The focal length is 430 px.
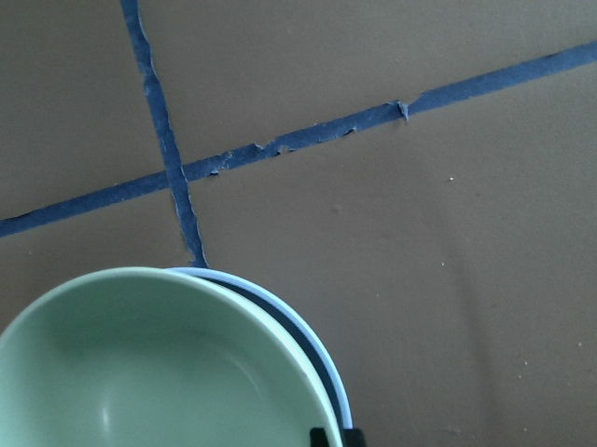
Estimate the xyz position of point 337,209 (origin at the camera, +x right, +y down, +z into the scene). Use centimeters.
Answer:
(2.0, -0.7, 22.7)

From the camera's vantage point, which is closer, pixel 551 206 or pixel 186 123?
pixel 551 206

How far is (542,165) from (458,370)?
112 mm

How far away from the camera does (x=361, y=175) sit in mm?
226

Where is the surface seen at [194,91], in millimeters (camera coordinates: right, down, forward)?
(-58, -72, 238)

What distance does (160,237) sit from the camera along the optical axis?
0.781ft

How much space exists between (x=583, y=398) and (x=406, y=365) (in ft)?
0.286

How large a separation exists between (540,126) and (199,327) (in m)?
0.192

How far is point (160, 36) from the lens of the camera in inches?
9.47

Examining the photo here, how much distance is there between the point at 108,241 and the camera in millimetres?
241

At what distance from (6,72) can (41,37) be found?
0.029 metres

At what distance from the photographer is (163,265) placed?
238mm

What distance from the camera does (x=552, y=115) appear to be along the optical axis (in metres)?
0.216

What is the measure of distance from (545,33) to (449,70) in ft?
0.166

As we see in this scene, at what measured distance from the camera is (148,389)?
193 mm

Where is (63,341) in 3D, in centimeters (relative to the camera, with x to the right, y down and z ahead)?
(-9.7, 4.9, 17.7)

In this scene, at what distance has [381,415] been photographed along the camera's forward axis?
222 millimetres

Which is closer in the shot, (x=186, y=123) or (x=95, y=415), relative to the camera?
(x=95, y=415)

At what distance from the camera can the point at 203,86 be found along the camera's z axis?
0.778ft

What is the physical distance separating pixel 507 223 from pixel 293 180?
0.366ft
